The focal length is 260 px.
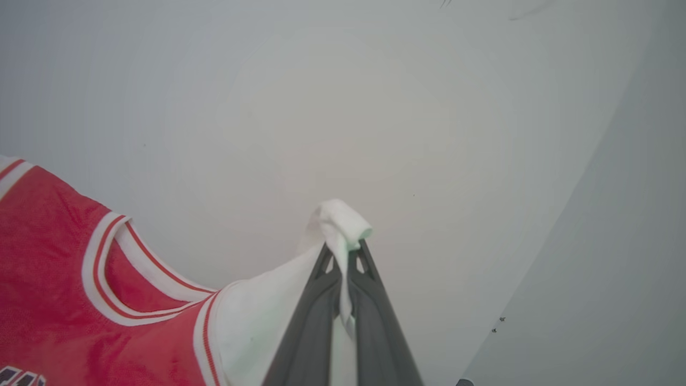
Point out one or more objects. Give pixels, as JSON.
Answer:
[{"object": "jersey", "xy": [65, 279]}]

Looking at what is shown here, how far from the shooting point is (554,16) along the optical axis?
297mm

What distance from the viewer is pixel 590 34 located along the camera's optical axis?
0.294 metres

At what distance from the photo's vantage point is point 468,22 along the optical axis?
0.315m

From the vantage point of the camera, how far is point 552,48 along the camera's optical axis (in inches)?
12.16

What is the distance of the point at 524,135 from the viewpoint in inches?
13.42

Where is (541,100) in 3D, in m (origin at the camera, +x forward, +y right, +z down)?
(0.328, 0.250, -0.141)

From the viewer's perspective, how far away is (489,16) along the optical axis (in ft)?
1.020

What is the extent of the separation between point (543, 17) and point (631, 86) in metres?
0.133

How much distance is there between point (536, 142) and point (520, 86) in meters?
0.076

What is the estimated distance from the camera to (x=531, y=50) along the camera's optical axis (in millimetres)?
313

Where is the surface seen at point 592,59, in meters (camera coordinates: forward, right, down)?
(0.303, 0.300, -0.184)

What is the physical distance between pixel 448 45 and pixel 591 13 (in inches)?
6.39

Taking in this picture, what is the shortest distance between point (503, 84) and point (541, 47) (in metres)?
0.058

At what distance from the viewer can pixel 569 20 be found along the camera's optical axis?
0.967 ft
